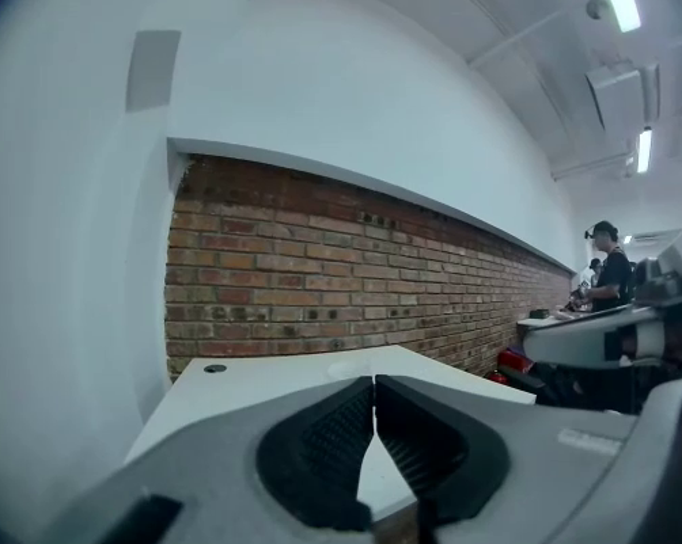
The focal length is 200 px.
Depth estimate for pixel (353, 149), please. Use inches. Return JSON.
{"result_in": 27.1}
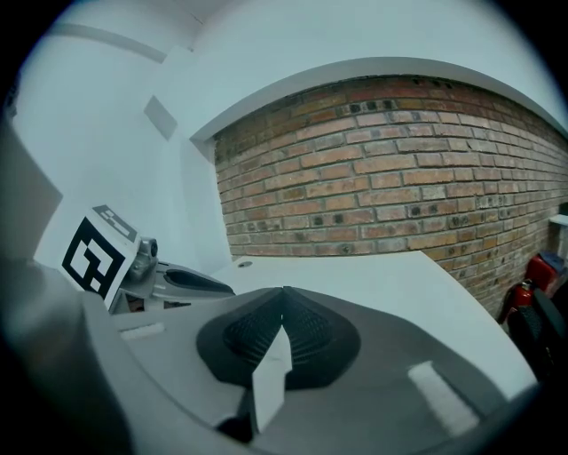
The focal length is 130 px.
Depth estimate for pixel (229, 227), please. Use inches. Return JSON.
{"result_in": 27.5}
